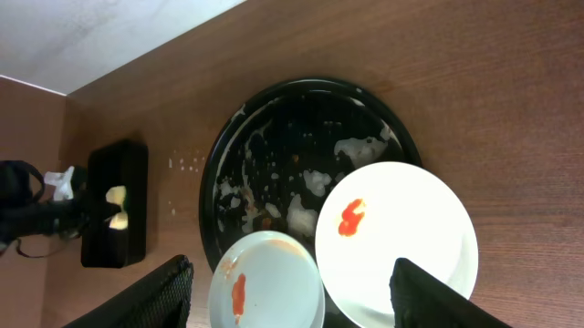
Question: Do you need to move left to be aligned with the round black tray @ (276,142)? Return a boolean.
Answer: true

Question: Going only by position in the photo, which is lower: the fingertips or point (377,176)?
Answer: the fingertips

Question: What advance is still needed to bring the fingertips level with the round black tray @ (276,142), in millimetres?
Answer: 367 millimetres

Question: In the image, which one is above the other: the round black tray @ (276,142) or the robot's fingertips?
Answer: the round black tray @ (276,142)

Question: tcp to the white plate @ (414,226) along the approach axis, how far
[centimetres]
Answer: 20.4 centimetres

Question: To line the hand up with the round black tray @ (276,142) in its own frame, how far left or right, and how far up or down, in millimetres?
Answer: left 22 millimetres / down 93 millimetres

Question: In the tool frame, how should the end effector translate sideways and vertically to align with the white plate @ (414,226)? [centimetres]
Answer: right 14.1 centimetres / down 13.3 centimetres

